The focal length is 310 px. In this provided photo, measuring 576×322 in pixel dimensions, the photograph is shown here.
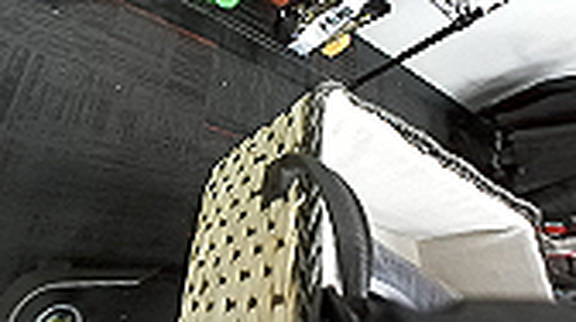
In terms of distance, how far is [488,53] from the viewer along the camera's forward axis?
58.15 inches

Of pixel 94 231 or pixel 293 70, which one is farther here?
pixel 293 70

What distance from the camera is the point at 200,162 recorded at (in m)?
0.897

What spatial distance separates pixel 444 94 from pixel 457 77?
148mm

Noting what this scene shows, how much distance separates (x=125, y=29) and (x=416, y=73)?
1.413 m

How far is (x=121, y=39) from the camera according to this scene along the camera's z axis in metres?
0.838

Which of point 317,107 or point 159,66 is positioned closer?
point 317,107

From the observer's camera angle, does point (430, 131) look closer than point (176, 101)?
No

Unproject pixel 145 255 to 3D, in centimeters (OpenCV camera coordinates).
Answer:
(-33.9, 21.1, 75.1)

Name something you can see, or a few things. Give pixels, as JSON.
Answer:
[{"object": "basket", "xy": [255, 251]}]

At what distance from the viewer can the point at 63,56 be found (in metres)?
0.742

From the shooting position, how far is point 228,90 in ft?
3.329

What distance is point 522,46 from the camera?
1.424 m

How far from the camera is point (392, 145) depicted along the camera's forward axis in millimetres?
301

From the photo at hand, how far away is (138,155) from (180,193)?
0.144 metres

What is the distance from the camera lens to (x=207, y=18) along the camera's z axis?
1.030 metres

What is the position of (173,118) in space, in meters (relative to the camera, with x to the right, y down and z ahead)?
(-0.317, -0.146, 0.876)

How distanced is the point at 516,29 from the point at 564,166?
0.622 meters
